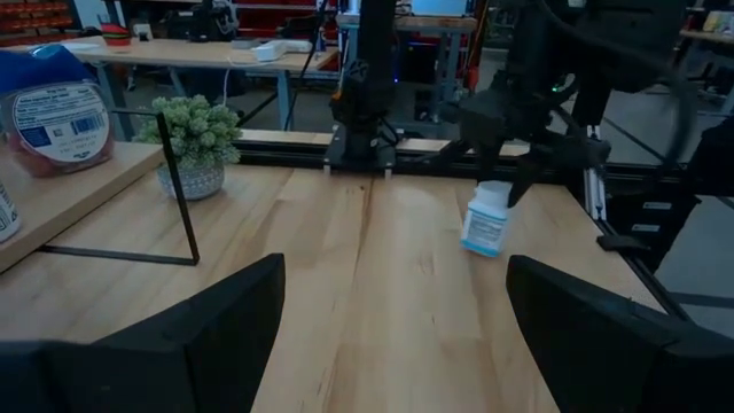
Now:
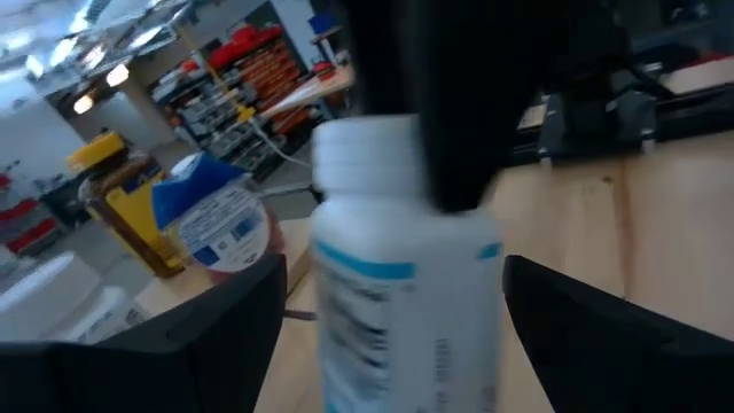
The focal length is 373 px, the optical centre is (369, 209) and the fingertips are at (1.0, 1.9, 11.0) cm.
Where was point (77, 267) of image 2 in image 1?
out of view
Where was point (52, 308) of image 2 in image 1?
out of view
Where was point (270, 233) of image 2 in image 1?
[106, 140]
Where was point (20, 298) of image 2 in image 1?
out of view
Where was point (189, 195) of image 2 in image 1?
[42, 74]
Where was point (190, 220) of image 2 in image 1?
[32, 97]
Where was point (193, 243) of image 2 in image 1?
[26, 119]
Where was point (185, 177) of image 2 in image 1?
[40, 57]
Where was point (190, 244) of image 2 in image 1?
[23, 119]
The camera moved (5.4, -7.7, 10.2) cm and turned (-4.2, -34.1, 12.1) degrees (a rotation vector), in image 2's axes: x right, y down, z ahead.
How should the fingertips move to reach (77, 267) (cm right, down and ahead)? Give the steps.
Match in image 1: out of view, so can't triangulate
Depth by eye ≈ 17.7 cm
Right of the camera ≈ -14.1 cm
Down from the camera ≈ 2.8 cm
From the fingertips = (right, down, depth) - fingertips = (-14.1, 2.8, 17.7) - (1.0, 1.9, 11.0) = (-15.1, 0.9, 6.7) cm
Would closing now pinch that exact spot? no
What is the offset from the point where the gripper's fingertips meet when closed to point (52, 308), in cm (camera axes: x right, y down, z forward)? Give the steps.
Match in image 1: out of view, so can't triangulate
Depth by eye ≈ 16.9 cm
Right of the camera ≈ -14.6 cm
Down from the camera ≈ 4.5 cm
From the fingertips = (right, down, depth) - fingertips = (-14.6, 4.5, 16.9) - (1.0, 1.9, 11.0) = (-15.6, 2.6, 5.9) cm
Would closing now pinch that exact spot? no
